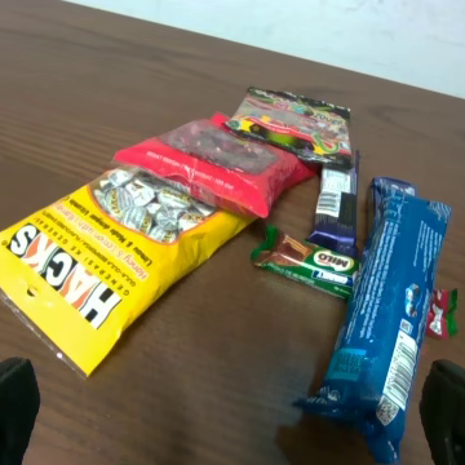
**where's the long blue packet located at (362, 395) relative to the fingertips? xyz in millimetres, axes x right, y down, z forward**
(65, 44, 104)

**Starting at the gripper's fingertips, how far do you go along each camera axis (x right, y down, z forward) to get to the green Milo bar? Answer in millimetres as x, y, z.**
(54, -13, 188)

